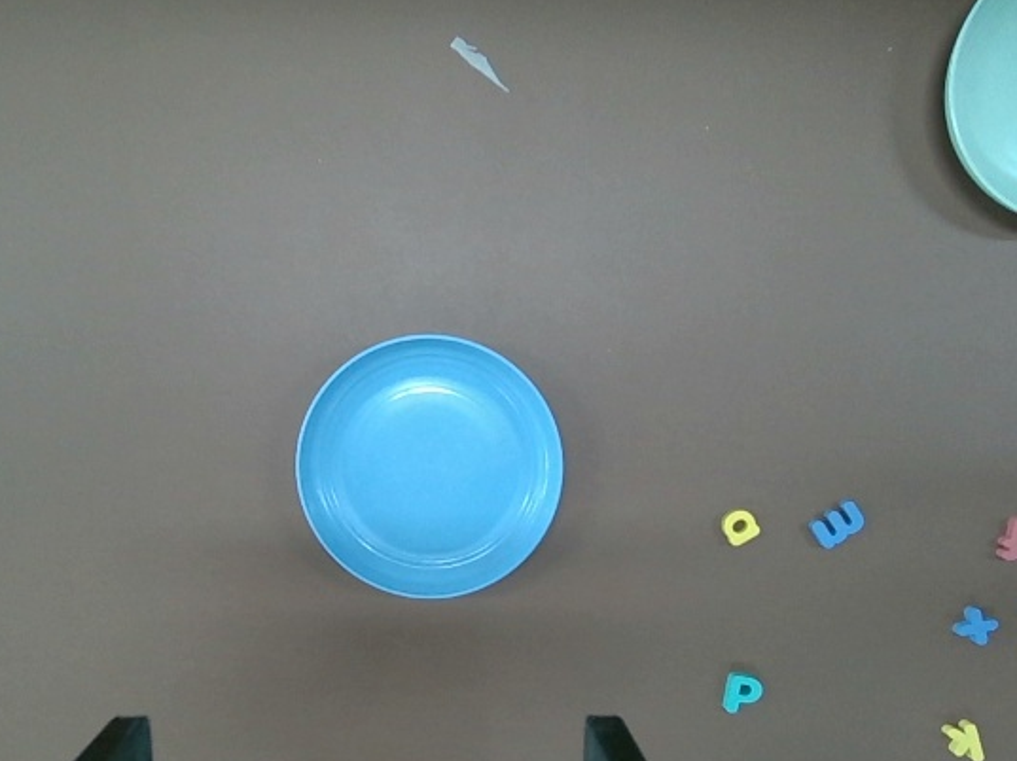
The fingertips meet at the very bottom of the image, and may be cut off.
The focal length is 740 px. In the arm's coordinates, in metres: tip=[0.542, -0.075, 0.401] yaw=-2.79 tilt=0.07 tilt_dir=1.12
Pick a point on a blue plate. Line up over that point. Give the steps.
Blue plate: at (428, 466)
Where the gripper would land: (430, 463)
Error right in the picture ≈ -0.002 m
Error up in the picture ≈ -0.002 m
Picture right, in the arm's axes = (cos(yaw), sin(yaw)) = (cos(-2.79), sin(-2.79)) = (-0.939, -0.344)
Picture up, in the arm's axes = (-sin(yaw), cos(yaw)) = (0.344, -0.939)
Move = error right · picture right + error up · picture up = -0.002 · (-0.939, -0.344) + (-0.002) · (0.344, -0.939) = (0.001, 0.003) m
Goal = tip + move = (0.542, -0.075) + (0.001, 0.003) = (0.543, -0.072) m
Distance to move = √(0.001² + 0.003²) = 0.003 m
Lined up to begin with (within 0.02 m)? 0.003 < 0.02, so yes
